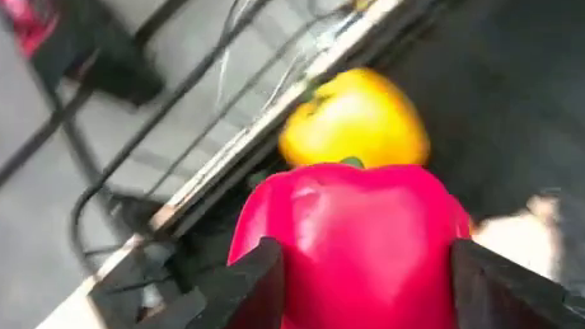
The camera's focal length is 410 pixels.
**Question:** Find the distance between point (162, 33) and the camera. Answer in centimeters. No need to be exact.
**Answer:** 145cm.

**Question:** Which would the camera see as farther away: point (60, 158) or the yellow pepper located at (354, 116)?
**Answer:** Point (60, 158).

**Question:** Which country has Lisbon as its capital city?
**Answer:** Portugal

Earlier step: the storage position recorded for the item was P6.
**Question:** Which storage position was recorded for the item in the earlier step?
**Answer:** P6

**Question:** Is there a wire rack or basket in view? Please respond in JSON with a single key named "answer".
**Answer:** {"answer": "yes"}

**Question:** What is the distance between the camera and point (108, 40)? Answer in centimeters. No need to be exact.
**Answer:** 129cm.

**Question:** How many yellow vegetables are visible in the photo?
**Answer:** One

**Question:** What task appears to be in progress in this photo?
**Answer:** The gripper appears to be picking up or placing a red vegetable.

